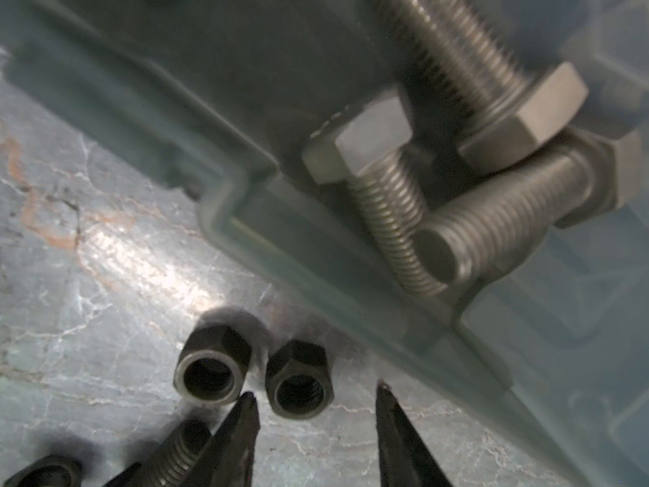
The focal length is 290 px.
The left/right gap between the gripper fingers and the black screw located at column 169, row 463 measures 5.0 centimetres left.
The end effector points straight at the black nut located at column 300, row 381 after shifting 0.8 centimetres left and 0.5 centimetres up.
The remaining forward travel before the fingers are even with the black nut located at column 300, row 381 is 0.7 centimetres.
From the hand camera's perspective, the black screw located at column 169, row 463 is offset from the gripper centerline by 1.1 centimetres down.
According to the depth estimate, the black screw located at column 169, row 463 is 9.2 centimetres from the camera.
